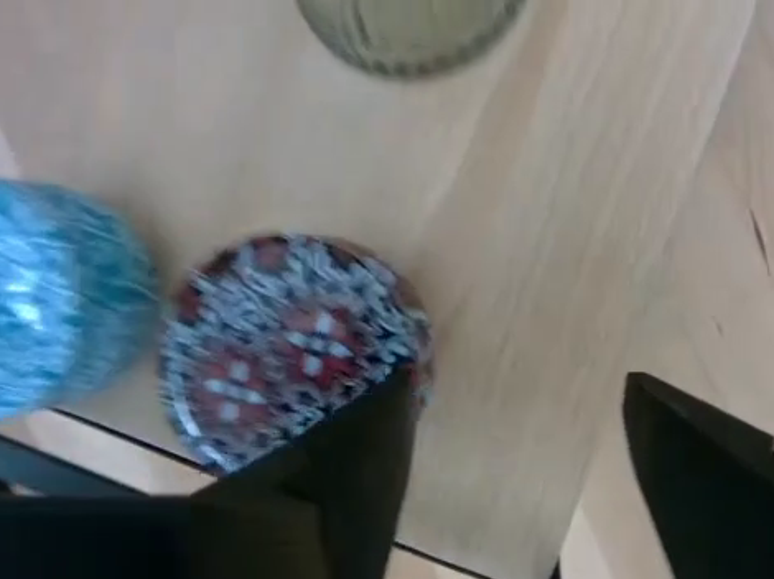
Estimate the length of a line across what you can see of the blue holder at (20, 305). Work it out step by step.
Real span ~ 5.6 cm
Opposite edges: (48, 185), (48, 403)
Span in the image = 403 - 185 = 218 px
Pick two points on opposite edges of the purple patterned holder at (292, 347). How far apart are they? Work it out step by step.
Real span ~ 6.0 cm
Opposite edges: (163, 399), (390, 269)
Span in the image = sqrt((390 - 163)**2 + (399 - 269)**2) = 262 px
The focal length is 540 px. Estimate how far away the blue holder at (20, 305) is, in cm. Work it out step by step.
Distance from the camera = focal length * real span / span in the image = 540 * 5.6 / 218 = 13.9 cm
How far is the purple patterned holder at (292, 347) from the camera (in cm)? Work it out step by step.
Distance from the camera = focal length * real span / span in the image = 540 * 6.0 / 262 = 12.4 cm
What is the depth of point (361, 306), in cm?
11.5
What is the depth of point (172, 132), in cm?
16.2
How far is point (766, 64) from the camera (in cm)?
27.7
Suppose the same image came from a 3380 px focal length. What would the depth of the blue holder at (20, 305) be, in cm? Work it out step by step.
Distance from the camera = focal length * real span / span in the image = 3380 * 5.6 / 218 = 86.8 cm
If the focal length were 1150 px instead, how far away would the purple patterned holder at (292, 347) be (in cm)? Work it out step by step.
Distance from the camera = focal length * real span / span in the image = 1150 * 6.0 / 262 = 26.3 cm
